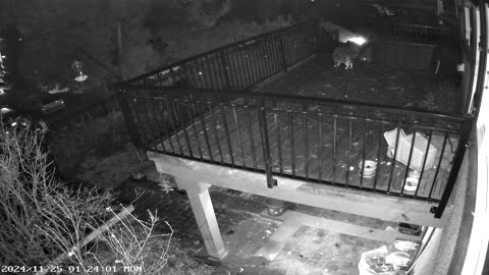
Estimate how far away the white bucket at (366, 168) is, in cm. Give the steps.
Endpoints: (368, 159), (368, 178)
Actual span: about 26.0 cm
Span in the image = 178 - 159 = 19 px
Focal length: about 320 px
Distance = focal length * actual span / span in the image = 320 * 26.0 / 19 = 437.9 cm
